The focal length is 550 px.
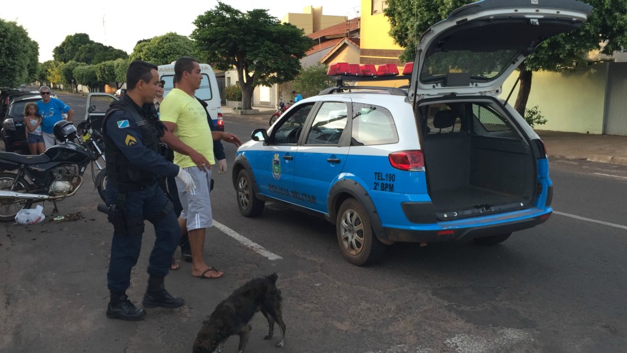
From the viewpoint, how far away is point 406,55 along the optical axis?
58.1ft

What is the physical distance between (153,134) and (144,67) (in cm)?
50

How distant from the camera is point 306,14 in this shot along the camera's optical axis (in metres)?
53.2

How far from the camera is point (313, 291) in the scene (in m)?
4.61

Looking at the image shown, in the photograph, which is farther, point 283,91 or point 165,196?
point 283,91

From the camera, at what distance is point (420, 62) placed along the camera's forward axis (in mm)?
4684

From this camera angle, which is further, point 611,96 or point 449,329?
point 611,96

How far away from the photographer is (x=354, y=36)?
36.9 m

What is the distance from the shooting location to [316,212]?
5781 millimetres

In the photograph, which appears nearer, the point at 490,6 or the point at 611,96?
the point at 490,6

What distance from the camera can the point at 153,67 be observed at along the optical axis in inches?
162

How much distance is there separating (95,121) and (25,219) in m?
2.98

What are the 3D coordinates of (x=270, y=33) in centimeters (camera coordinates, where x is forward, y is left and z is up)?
(3034, 241, 797)

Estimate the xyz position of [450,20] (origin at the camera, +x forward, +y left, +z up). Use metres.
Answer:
(4.36, -1.10, 1.24)

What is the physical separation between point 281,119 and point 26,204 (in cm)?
369

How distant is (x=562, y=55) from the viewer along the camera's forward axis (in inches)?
531

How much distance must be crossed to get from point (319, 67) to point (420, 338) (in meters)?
26.3

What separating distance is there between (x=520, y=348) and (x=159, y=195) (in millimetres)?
2791

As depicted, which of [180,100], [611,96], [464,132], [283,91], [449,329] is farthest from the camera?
[283,91]

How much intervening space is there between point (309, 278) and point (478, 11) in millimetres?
2641

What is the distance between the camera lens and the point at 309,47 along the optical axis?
31.9m

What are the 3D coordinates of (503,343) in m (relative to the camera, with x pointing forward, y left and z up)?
(3.65, -1.27, -1.11)

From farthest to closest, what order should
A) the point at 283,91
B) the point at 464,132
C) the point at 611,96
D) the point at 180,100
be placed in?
the point at 283,91, the point at 611,96, the point at 464,132, the point at 180,100
